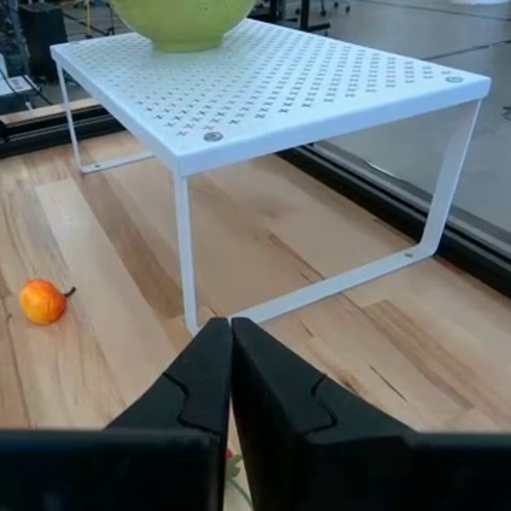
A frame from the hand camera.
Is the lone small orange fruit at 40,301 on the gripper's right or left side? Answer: left
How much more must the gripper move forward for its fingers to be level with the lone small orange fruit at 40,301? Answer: about 19.7 cm
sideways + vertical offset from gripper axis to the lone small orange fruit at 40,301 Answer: 11.6 cm to the left; 8.9 cm down
